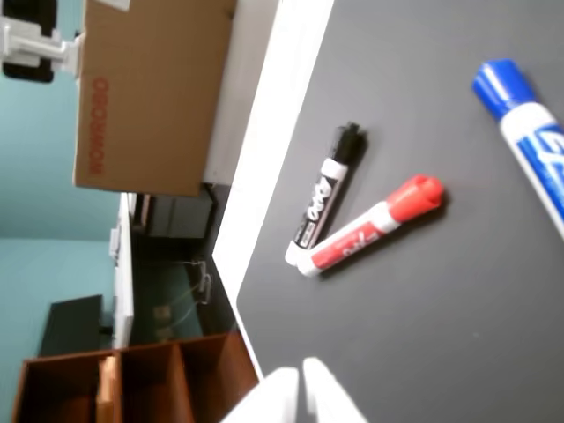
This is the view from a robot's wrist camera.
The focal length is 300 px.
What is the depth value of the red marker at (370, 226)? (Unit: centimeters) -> Roughly 18.9 centimeters.
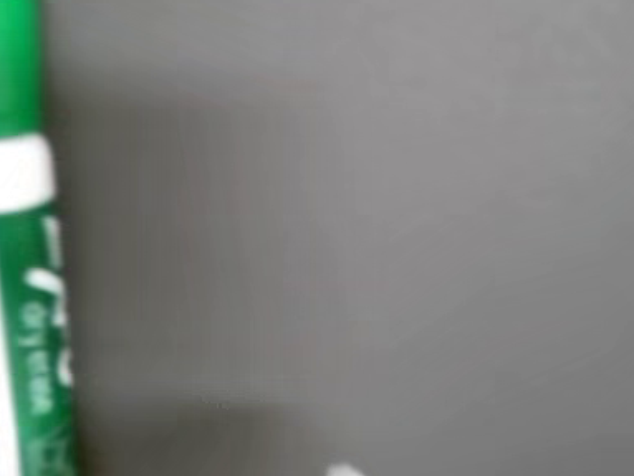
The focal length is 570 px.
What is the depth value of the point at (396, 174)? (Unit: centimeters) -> Roughly 8.7 centimeters.
